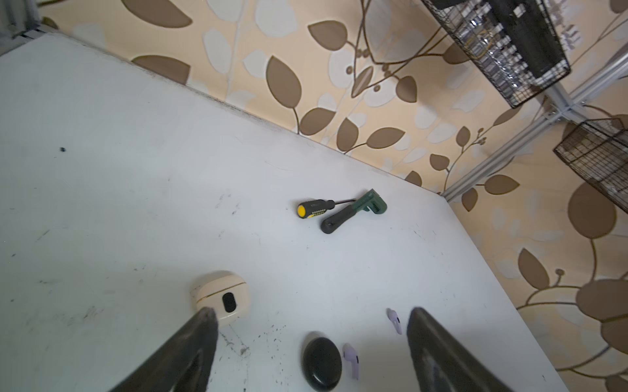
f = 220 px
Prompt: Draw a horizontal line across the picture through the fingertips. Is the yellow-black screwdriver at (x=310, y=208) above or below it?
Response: Above.

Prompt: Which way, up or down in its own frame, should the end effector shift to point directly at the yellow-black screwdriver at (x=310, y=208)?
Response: Down.

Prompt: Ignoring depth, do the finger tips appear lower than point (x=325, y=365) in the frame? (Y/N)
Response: N.

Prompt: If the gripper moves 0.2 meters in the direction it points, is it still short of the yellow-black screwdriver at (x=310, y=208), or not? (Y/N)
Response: Y.

